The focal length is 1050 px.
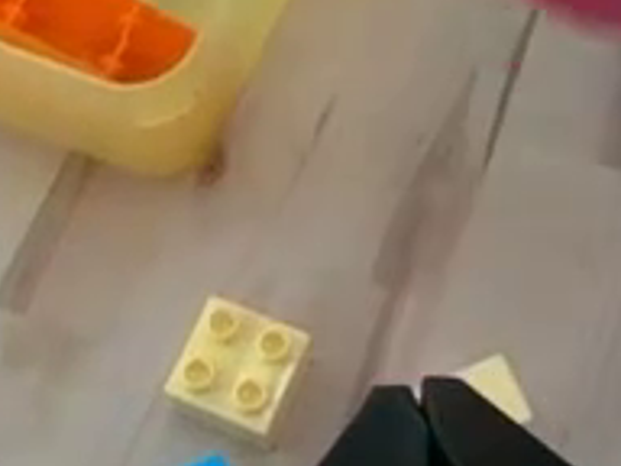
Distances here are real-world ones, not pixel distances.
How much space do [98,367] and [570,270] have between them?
148 millimetres

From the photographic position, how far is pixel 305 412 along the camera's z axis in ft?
1.013

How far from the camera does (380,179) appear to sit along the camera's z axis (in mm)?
341

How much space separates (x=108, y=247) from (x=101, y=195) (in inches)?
0.74

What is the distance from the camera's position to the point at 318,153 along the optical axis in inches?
13.61

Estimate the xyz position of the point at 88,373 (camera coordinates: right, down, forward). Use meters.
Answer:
(-0.067, 0.042, 0.316)

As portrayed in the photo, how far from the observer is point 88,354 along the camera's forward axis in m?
0.318

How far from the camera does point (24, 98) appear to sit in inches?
12.75

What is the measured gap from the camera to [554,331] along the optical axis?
1.040 ft

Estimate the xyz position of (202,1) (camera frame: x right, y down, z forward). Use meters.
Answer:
(-0.038, -0.082, 0.374)

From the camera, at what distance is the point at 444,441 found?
89mm

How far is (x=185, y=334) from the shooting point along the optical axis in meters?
0.320

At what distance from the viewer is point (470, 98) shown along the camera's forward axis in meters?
0.353

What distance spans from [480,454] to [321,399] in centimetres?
22.7

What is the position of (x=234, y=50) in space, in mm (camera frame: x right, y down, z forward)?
(-23, -56, 325)

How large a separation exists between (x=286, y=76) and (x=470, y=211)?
0.080 m

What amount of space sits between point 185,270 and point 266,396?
2.31 inches
